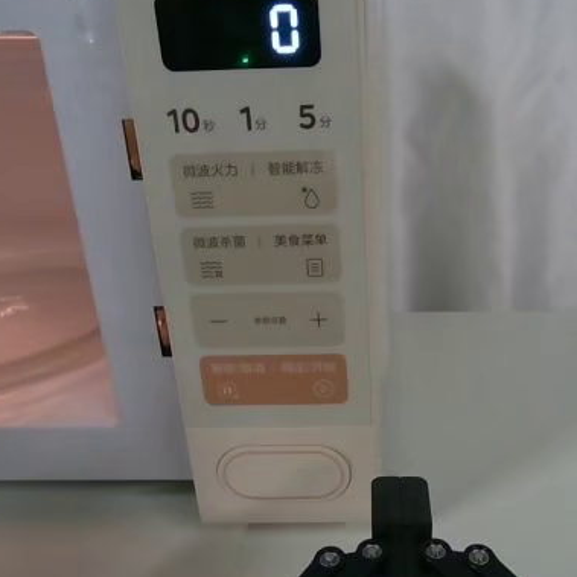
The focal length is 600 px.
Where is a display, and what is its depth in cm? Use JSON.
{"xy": [226, 29], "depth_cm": 19.2}
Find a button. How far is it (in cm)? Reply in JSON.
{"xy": [256, 472], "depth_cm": 25.8}
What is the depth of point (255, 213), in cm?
21.5
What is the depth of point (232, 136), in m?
0.205
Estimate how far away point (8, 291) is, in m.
0.436
